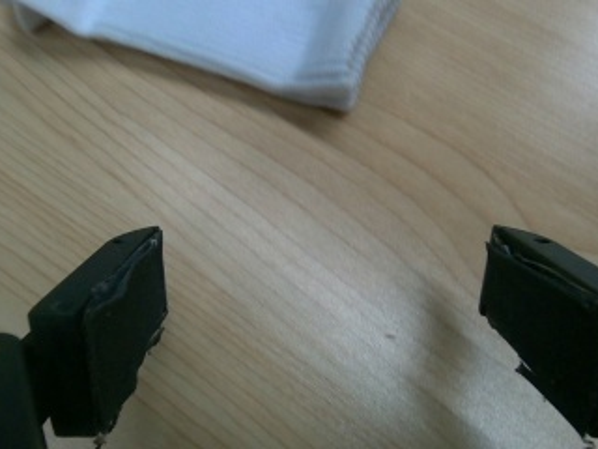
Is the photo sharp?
No, the photo looks soft and a bit blurry.
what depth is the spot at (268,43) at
15.3 cm.
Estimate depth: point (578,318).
6.7 cm.
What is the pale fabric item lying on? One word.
Table
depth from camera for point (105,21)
15.4 cm.
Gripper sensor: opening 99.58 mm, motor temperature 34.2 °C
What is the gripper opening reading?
The gripper opening reads 99.58 mm.
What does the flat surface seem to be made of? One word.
Wood
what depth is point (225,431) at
10.5 cm.
